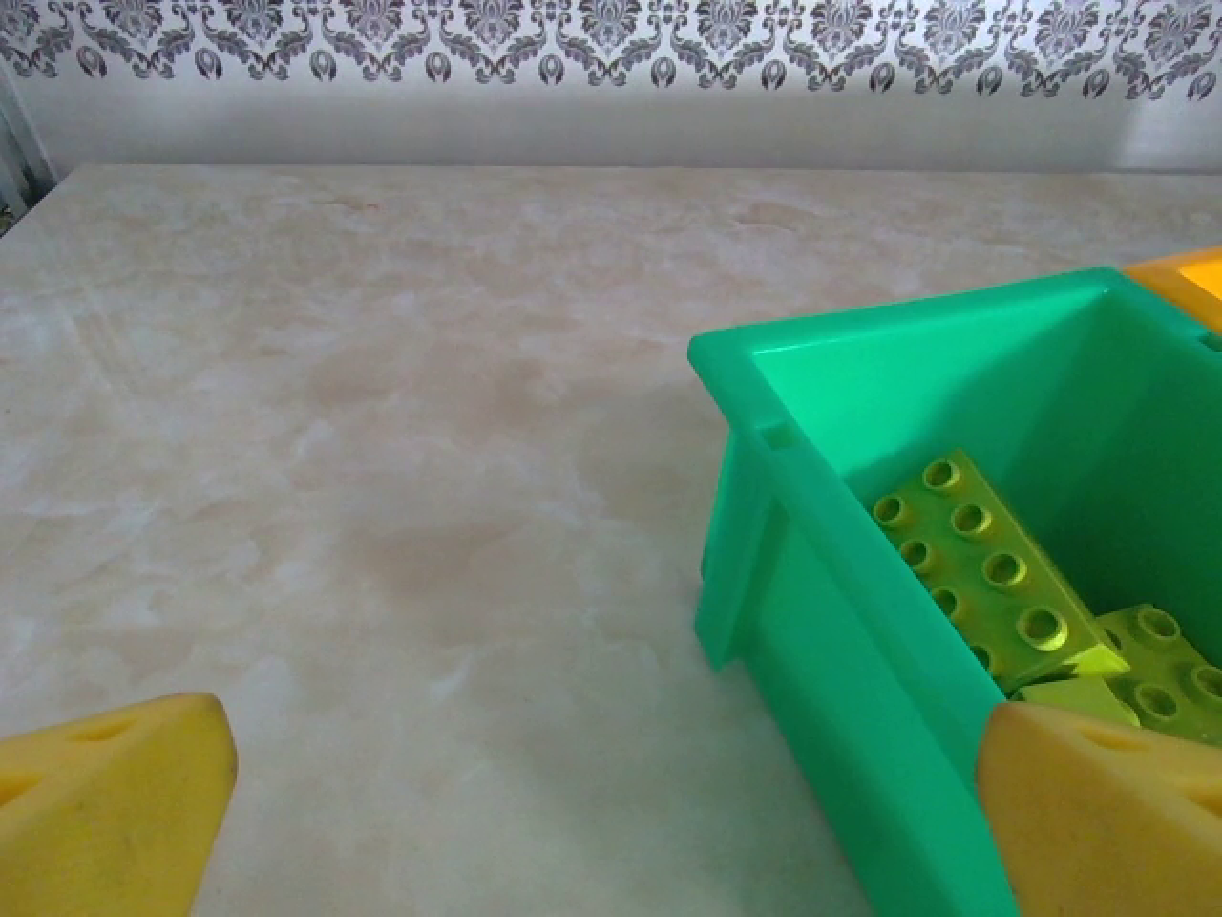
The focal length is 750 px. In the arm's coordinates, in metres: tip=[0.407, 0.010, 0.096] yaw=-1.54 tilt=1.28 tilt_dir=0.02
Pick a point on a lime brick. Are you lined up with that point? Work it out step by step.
Lime brick: pixel (1028, 629)
Going straight down, the gripper lands: below the image
Gap right in the image ≈ 0.093 m
Gap up in the image ≈ 0.048 m
Image right, in the arm's axes = (cos(yaw), sin(yaw)) = (cos(-1.54), sin(-1.54)) = (0.031, -1.000)
Image up, in the arm's axes = (-sin(yaw), cos(yaw)) = (1.000, 0.031)
Move = gap right × image right + gap up × image up = 0.093 × (0.031, -1.000) + 0.048 × (1.000, 0.031) = (0.051, -0.092) m
Target = tip + move = (0.407, 0.010) + (0.051, -0.092) = (0.458, -0.082) m
Length of the move = √(0.051² + (-0.092)²) = 0.105 m
Lined up (within 0.02 m)? 0.105 ≥ 0.02, so no
